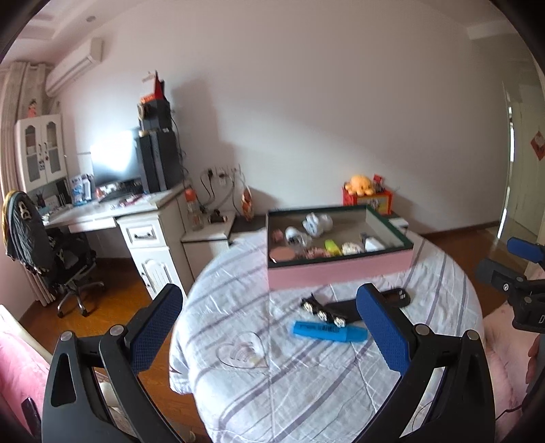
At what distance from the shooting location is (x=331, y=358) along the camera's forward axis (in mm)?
212

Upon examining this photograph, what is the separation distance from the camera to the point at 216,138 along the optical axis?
133.4cm

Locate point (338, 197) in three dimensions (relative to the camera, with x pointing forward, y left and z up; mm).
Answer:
(1499, -529, 199)

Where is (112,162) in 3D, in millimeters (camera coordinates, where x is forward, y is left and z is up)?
(1219, 1172, 469)

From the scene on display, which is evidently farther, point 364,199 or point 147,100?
point 364,199

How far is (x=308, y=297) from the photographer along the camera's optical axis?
1.031 feet

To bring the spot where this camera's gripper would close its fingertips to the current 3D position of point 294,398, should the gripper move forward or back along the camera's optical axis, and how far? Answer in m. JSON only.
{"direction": "forward", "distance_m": 0.038}

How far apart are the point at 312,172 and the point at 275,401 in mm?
1415

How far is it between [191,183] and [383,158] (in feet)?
4.76

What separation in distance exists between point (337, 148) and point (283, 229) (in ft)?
3.55

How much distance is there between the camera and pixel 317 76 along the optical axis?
3.826 feet

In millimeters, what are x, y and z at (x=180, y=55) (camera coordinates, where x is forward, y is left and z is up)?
(1070, 646, 1248)

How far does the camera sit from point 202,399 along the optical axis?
0.592 feet

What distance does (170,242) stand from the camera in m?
1.07

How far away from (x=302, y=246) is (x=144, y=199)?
980mm

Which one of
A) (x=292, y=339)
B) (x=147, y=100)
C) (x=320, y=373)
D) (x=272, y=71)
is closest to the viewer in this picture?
(x=320, y=373)

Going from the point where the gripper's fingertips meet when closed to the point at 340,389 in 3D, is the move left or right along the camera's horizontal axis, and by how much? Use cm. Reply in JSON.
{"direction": "right", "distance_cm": 8.1}

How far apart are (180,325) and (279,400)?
20.0cm

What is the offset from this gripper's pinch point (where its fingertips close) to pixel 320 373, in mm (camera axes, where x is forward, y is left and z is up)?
(64, -63, -140)

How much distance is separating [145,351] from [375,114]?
1.70m

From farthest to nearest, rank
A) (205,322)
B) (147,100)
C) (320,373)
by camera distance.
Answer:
1. (147,100)
2. (205,322)
3. (320,373)

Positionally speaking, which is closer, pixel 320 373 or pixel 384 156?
pixel 320 373

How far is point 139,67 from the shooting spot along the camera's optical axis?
42.18 inches

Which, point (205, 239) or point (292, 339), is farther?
point (205, 239)

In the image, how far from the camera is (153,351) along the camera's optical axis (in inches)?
2.73

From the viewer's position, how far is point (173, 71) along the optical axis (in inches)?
44.16

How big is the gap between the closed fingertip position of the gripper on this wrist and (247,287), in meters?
0.24
